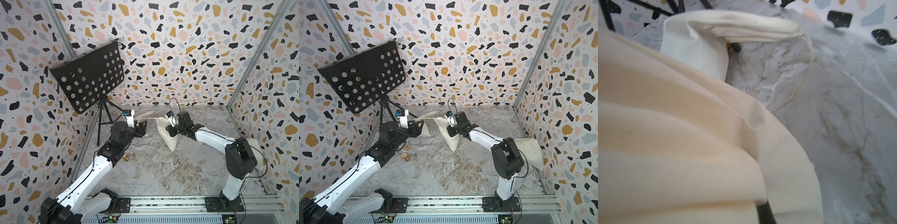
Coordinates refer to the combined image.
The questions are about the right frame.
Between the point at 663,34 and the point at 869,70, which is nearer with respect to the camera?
the point at 663,34

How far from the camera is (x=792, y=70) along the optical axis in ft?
0.895

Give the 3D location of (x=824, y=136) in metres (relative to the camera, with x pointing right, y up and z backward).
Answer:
(0.130, -0.039, -0.215)

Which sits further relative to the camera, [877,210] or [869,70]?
[869,70]

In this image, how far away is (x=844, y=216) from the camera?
17.4 centimetres

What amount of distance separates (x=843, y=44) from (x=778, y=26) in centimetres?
17.8

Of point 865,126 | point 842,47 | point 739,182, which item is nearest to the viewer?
point 739,182

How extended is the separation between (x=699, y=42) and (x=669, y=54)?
54mm

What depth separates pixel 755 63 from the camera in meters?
0.297

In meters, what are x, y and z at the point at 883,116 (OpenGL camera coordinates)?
(0.230, -0.008, -0.210)

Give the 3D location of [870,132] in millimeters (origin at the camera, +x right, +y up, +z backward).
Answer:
(202, -32, -205)

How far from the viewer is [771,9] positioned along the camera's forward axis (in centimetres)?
35.9

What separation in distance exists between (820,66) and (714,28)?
0.217 m

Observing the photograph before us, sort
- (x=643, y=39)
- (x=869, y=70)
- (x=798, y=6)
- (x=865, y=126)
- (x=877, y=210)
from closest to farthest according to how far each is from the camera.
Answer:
1. (x=877, y=210)
2. (x=865, y=126)
3. (x=869, y=70)
4. (x=798, y=6)
5. (x=643, y=39)

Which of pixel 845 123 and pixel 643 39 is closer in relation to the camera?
pixel 845 123

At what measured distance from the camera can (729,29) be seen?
220 millimetres

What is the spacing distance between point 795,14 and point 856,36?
0.159m

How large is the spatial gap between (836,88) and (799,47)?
0.402 ft

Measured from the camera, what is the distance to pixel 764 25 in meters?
0.205

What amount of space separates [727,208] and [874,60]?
35.3 centimetres

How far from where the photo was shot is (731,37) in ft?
0.815

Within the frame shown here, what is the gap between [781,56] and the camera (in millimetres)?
292

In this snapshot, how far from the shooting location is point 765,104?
0.837 feet
